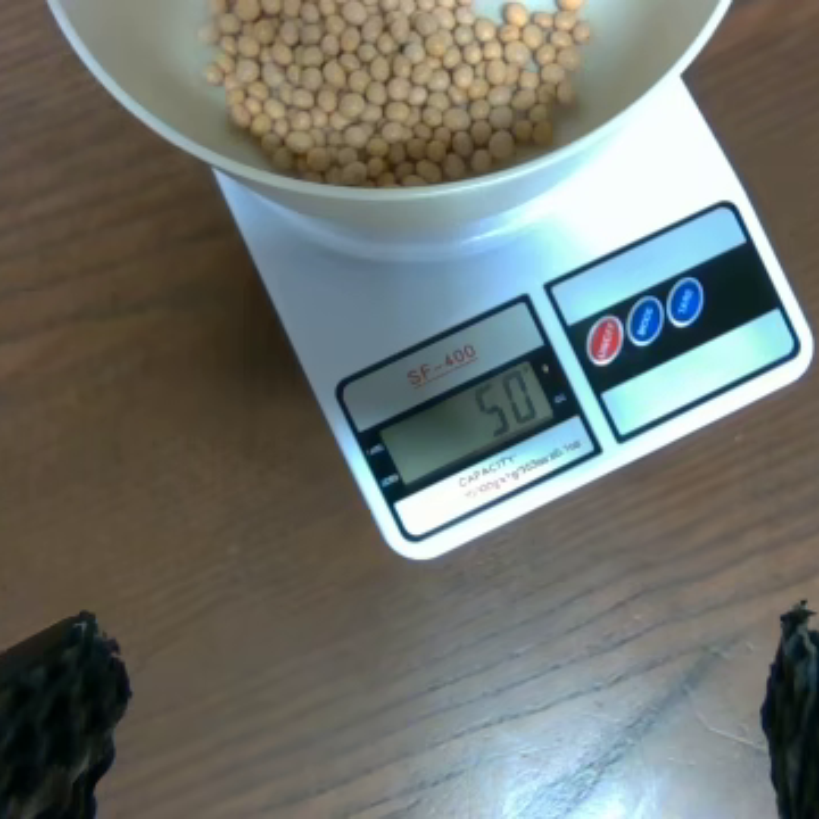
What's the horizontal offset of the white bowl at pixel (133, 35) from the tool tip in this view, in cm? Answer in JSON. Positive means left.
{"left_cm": 8.1}
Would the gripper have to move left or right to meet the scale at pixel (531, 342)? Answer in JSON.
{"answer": "right"}
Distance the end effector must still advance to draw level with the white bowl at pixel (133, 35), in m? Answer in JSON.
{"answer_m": 0.143}
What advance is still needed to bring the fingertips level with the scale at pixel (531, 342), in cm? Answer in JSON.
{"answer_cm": 14.8}
